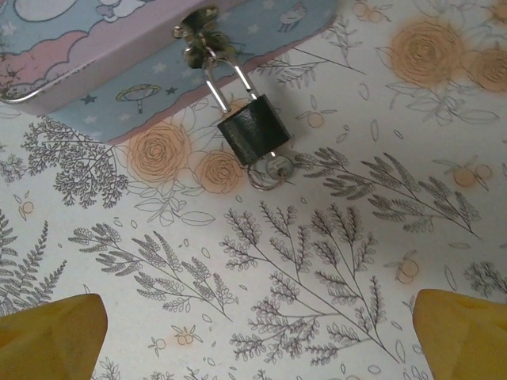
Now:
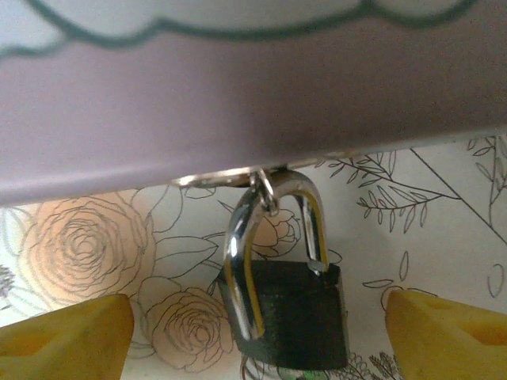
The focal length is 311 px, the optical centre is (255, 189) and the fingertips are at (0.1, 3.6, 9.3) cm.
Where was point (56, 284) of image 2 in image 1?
[147, 173]
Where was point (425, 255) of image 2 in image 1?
[322, 92]
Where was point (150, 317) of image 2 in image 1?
[196, 172]
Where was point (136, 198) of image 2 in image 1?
[172, 120]
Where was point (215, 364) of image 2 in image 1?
[236, 184]
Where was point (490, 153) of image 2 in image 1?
[334, 34]
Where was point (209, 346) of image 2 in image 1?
[230, 176]
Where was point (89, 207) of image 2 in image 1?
[152, 132]
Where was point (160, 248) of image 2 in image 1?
[191, 137]
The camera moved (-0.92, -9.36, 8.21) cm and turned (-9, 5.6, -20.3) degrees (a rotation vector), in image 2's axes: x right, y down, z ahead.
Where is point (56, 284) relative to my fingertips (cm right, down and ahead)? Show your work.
Match in image 1: (147, 173)
Lens distortion: small
Corrected for the turn = (147, 173) rotated by (9, -5.6, 20.3) degrees = (131, 77)
Disparity in y = 77 - 284 = -207 px
Pixels from centre = 77 - 189 = -112 px
Depth = (focal length · move down - pixels from centre · move ahead) / disparity = (311 · (-9.36) - (-112) · 8.21) / (-207) = (-2910.96 - (-919.52)) / (-207) = -1991.44 / (-207) = 9.6 cm
Right of the camera ≈ -6.3 cm
Down from the camera ≈ 3.0 cm
Offset = (right, down, depth) - fingertips = (-6.3, 3.0, 9.6) - (0.1, 3.6, 9.3) = (-6.4, -0.6, 0.3) cm
Between the fingers? no
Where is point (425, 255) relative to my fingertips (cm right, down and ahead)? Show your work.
Match in image 1: (322, 92)
Lens distortion: small
Corrected for the turn = (322, 92) rotated by (9, -5.6, 20.3) degrees = (333, 65)
Disparity in y = 65 - 255 = -190 px
Pixels from centre = 65 - 189 = -124 px
Depth = (focal length · move down - pixels from centre · move ahead) / disparity = (311 · (-9.36) - (-124) · 8.21) / (-190) = (-2910.96 - (-1018.04)) / (-190) = -1892.92 / (-190) = 10.0 cm
Right of the camera = (x - centre x) · depth / focal length = (425 - 255) · 10.0 / 311 = 5.5 cm
Down from the camera = (y - centre y) · depth / focal length = (255 - 189) · 10.0 / 311 = 2.1 cm
Offset = (right, down, depth) - fingertips = (5.5, 2.1, 10.0) - (0.1, 3.6, 9.3) = (5.4, -1.5, 0.7) cm
Between the fingers? no
